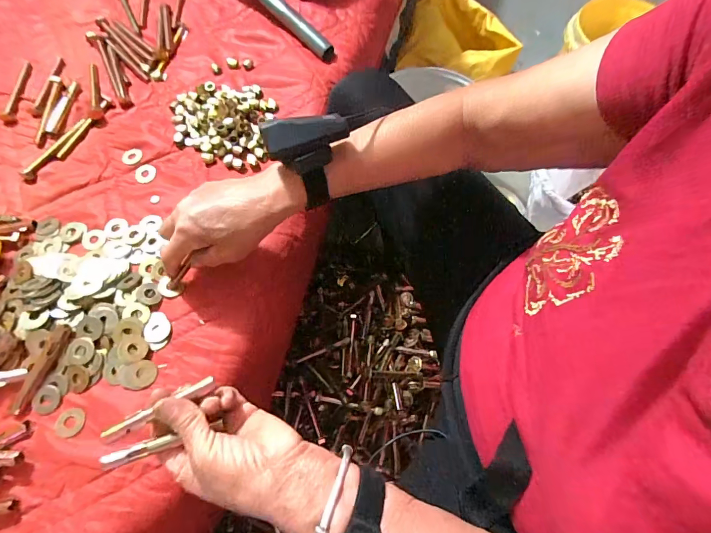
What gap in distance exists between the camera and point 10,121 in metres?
0.47

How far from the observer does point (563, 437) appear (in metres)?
0.24

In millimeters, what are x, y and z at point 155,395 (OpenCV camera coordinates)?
(-154, 99, 297)

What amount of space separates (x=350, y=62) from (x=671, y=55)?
42.9cm

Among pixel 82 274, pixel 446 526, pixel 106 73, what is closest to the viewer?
pixel 446 526

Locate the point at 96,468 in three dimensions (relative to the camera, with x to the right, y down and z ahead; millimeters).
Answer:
(-223, 174, 335)

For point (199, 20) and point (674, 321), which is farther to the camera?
point (199, 20)

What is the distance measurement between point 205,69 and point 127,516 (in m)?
0.52

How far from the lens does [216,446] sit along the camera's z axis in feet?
0.91

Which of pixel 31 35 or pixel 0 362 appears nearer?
pixel 0 362

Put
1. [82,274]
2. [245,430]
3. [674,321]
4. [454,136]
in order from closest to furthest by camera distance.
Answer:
[674,321] < [245,430] < [454,136] < [82,274]

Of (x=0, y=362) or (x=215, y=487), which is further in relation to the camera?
(x=0, y=362)

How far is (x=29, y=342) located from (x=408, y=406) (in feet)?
1.59

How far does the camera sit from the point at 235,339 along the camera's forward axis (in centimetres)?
38.3

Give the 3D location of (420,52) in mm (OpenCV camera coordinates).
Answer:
(182, -601, 1035)

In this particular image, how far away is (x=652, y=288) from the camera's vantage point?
209 millimetres

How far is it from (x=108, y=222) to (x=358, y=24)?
0.46 meters

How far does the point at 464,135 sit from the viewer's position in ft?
1.13

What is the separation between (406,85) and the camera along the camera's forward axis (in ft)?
2.57

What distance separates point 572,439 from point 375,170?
0.26 m

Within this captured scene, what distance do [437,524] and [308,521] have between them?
9.2cm

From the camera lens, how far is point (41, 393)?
35.3cm

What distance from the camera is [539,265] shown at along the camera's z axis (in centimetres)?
29.8
